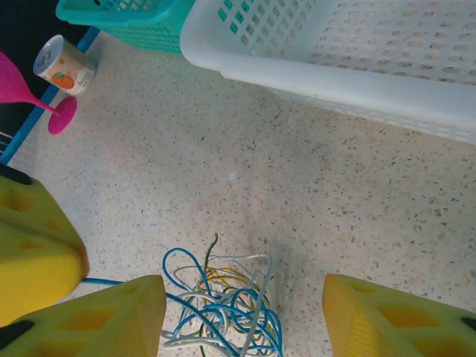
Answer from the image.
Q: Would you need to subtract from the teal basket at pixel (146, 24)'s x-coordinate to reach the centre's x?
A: No
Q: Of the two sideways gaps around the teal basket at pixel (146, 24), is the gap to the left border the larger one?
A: No
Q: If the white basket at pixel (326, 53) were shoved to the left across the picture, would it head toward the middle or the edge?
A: The middle
